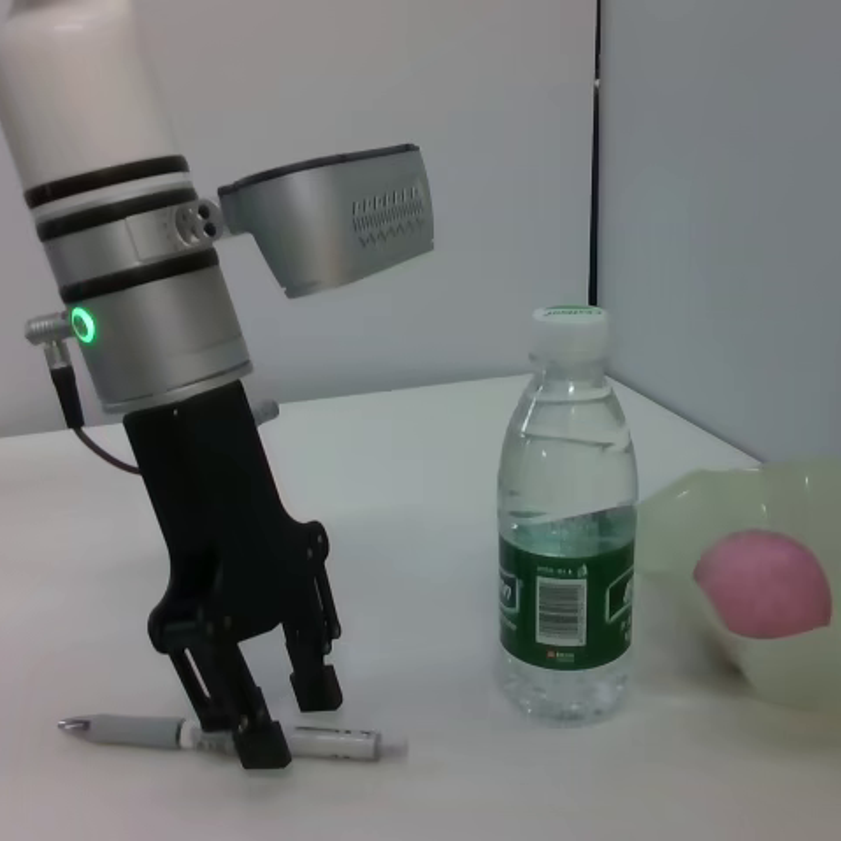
Should a rope on the bottle located at 567,462 be pulled leftwards to centre it in the frame? Yes.
To move the bottle located at 567,462 closer to the middle of the picture, which way would it have to go, right or left? Left.
